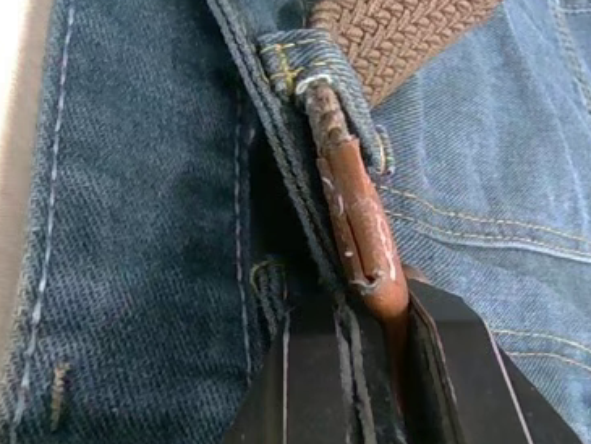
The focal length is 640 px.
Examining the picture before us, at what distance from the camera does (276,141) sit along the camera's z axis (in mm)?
102

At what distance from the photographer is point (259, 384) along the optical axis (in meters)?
0.068

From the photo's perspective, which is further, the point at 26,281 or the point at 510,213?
the point at 510,213

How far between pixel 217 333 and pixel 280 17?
0.226 feet

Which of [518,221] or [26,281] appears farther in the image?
[518,221]

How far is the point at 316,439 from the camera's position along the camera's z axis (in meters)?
0.060

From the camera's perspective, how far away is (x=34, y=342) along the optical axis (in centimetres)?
8.5

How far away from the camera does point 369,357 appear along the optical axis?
0.242 feet

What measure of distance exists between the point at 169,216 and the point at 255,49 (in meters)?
0.033

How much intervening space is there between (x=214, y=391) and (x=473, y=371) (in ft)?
0.143

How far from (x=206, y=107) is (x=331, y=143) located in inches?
1.40

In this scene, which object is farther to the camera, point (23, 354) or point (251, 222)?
point (251, 222)

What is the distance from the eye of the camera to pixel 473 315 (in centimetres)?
7.6

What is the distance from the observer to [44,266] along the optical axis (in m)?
0.090

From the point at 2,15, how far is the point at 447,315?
0.284 ft

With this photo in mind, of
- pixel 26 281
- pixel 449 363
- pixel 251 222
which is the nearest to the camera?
pixel 449 363

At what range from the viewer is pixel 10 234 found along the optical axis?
9.6 centimetres

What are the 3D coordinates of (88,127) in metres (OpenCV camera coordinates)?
(-0.032, -0.015, 0.103)

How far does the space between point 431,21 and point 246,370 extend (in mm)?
89

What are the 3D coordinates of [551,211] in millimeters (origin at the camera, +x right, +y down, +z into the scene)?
(88, -4, 214)

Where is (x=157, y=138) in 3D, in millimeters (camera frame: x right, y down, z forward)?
(-23, -14, 109)

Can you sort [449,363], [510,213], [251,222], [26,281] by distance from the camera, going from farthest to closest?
[510,213] → [251,222] → [26,281] → [449,363]

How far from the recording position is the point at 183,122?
0.113 m
